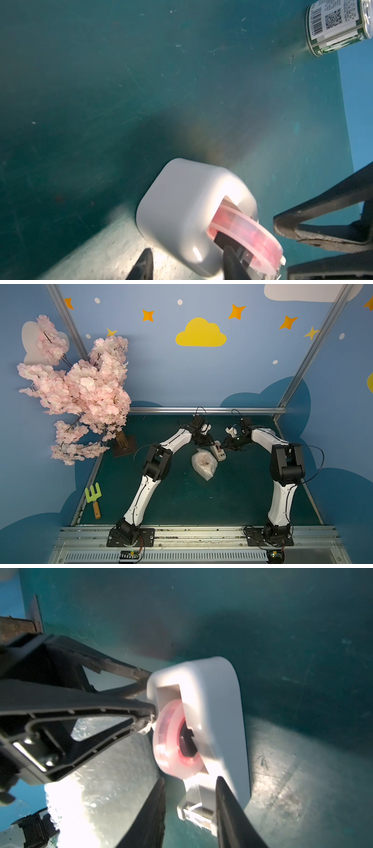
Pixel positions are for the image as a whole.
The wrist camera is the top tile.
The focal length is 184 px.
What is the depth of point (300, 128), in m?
0.250
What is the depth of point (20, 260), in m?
0.083
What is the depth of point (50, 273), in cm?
9.0
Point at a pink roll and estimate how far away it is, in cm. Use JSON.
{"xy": [241, 232], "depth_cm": 9.6}
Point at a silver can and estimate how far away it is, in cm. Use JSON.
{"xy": [340, 14], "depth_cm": 23.1}
